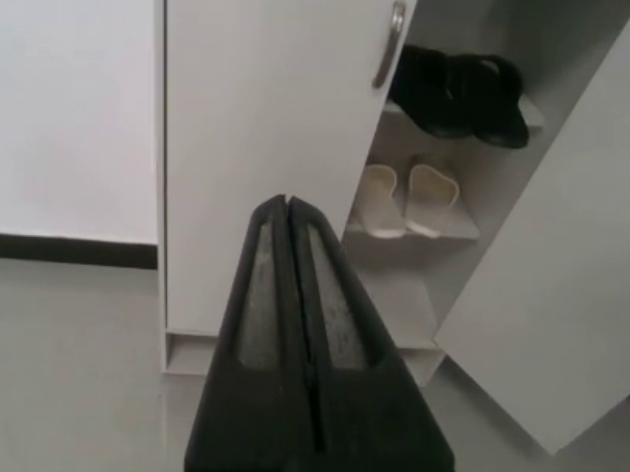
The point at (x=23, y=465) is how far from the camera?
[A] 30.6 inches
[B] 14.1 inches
[A] 30.6 inches
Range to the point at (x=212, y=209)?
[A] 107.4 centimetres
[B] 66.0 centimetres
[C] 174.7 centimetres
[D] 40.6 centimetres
[B] 66.0 centimetres
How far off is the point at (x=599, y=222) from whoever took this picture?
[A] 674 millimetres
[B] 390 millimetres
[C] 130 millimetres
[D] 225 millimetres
[A] 674 millimetres
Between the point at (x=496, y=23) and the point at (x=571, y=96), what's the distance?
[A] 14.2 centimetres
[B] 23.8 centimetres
[B] 23.8 centimetres
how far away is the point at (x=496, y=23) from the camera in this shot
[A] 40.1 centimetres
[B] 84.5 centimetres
[B] 84.5 centimetres
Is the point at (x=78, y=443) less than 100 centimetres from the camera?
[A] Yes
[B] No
[A] Yes
